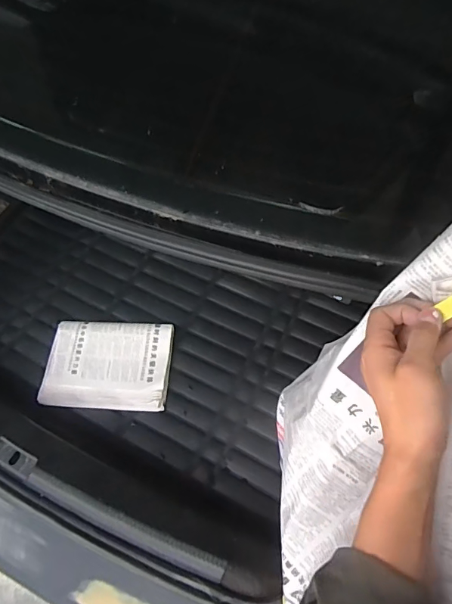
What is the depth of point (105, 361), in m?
1.00
